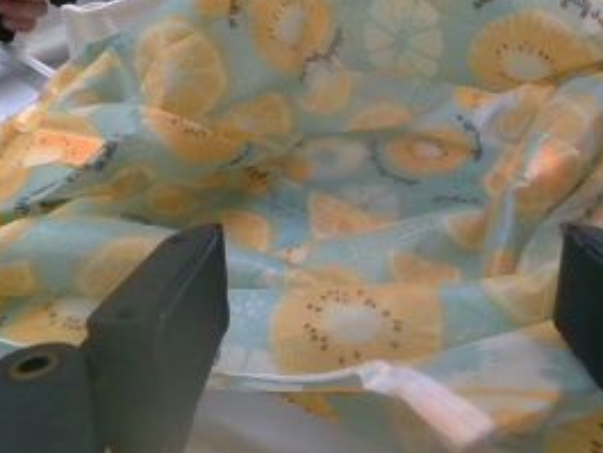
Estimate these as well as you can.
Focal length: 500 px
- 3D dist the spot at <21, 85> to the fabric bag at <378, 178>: 38 centimetres
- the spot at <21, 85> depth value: 47 centimetres
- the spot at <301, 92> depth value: 25 centimetres
